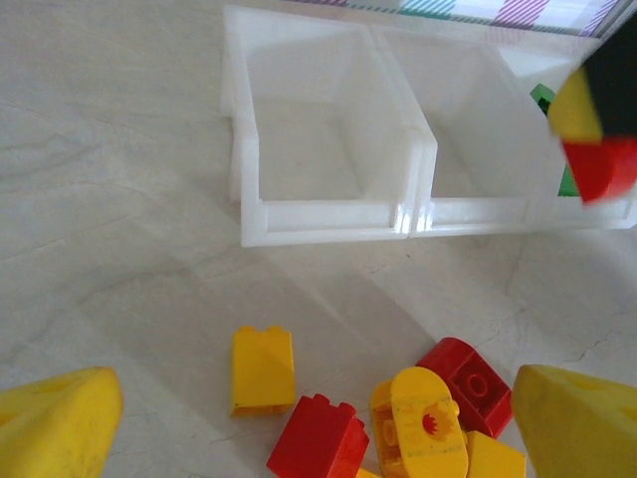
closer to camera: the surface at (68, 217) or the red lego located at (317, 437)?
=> Pretty sure it's the red lego located at (317, 437).
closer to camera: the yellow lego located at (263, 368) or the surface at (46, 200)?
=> Pretty sure it's the yellow lego located at (263, 368).
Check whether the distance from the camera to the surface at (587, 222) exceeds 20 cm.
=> Yes
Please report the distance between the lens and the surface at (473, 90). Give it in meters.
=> The depth is 0.371 m.
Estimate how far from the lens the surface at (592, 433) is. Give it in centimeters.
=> That's 6.9 cm.
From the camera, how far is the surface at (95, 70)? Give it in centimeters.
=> The camera is 32.9 cm from the surface at (95, 70).
